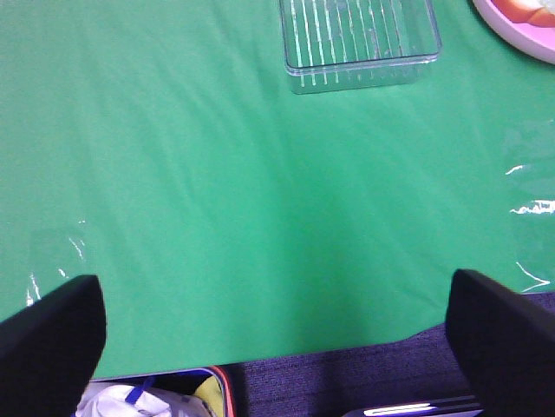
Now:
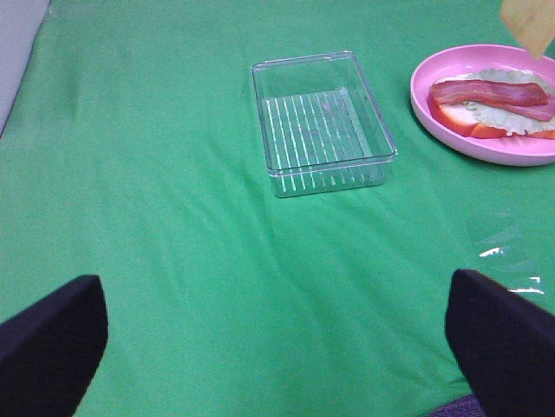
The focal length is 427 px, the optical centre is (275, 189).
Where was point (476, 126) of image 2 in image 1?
[538, 11]
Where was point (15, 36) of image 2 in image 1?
out of view
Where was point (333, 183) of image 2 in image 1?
[359, 79]
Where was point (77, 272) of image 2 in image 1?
[77, 170]
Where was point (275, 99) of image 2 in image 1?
out of view
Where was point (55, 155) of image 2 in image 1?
[30, 19]
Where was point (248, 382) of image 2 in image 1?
[260, 293]
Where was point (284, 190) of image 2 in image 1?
[303, 85]
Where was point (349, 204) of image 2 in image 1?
[375, 105]
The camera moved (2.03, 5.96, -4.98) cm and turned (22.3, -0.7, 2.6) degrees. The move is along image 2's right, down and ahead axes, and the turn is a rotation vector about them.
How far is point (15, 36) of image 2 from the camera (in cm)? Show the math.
Match in image 1: out of view, so can't triangulate
Depth by eye ~ 63.1 cm
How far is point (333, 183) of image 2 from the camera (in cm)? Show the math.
Match in image 1: (359, 79)
Lens distortion: small
With the camera's turn undone = (359, 79) rotated by (-22.3, 0.7, -2.6) degrees = (361, 244)
Shift in y = 244 - 183 = 61 px
Pixels from centre = 244 - 189 = 55 px
Depth = (focal length * move down - pixels from centre * move ahead) / shift = (427 * 5.96 - 55 * (-4.98)) / 61 = (2544.92 - (-273.9)) / 61 = 2818.82 / 61 = 46.2 cm
